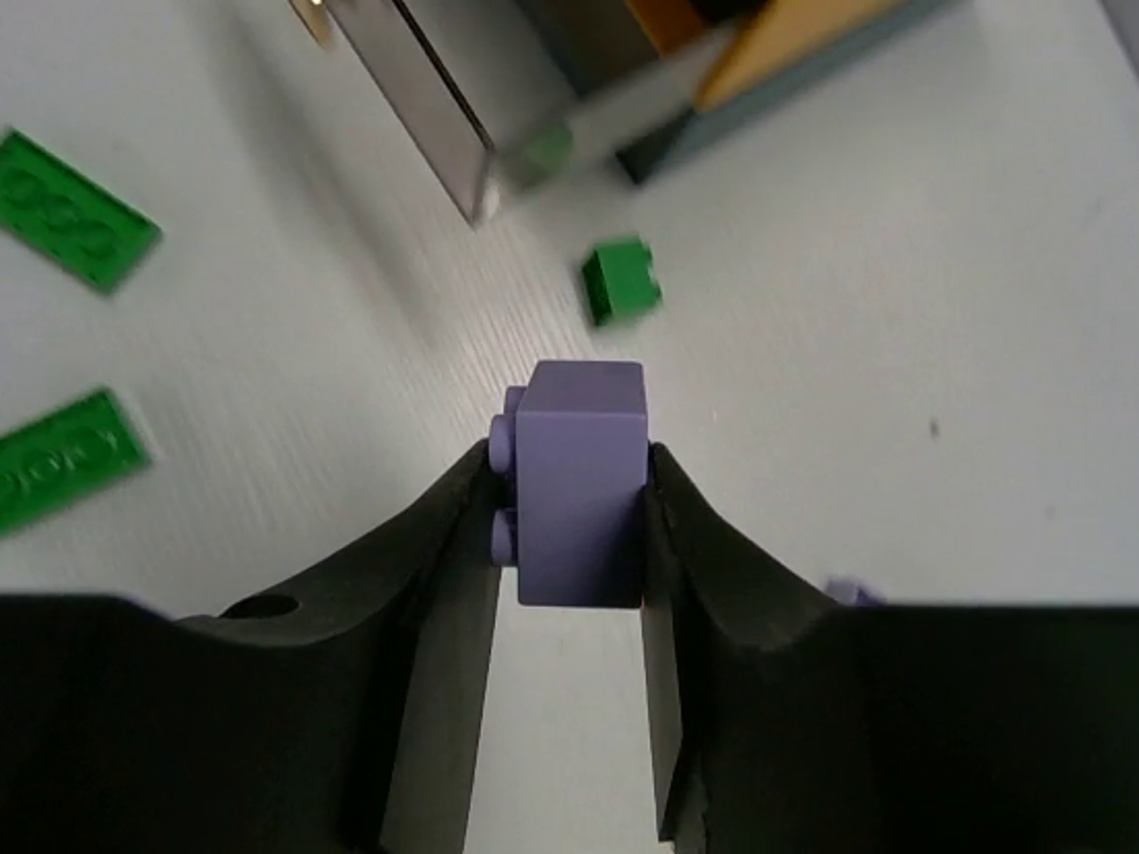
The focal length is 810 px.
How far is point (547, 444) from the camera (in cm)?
12.1
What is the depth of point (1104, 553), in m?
0.40
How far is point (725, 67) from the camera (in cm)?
25.2
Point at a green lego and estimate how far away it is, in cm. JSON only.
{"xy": [54, 209], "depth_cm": 30.4}
